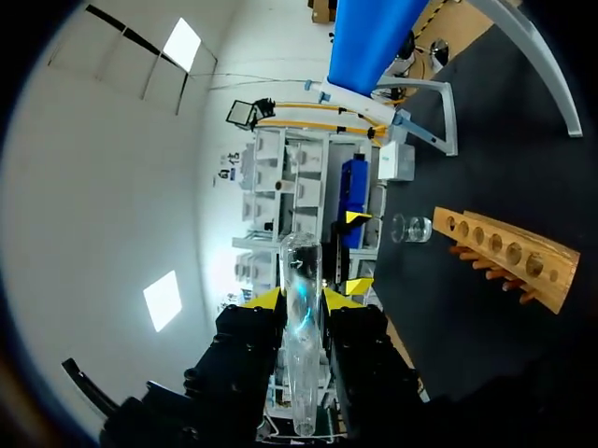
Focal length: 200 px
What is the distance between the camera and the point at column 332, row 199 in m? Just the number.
2.38
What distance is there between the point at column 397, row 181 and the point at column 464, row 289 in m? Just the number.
0.43
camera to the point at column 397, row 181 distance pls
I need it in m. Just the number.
0.59
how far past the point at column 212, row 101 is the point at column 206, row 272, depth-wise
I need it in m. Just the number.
0.41
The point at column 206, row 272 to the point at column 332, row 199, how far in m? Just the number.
2.09
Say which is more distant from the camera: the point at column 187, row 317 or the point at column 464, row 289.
point at column 187, row 317
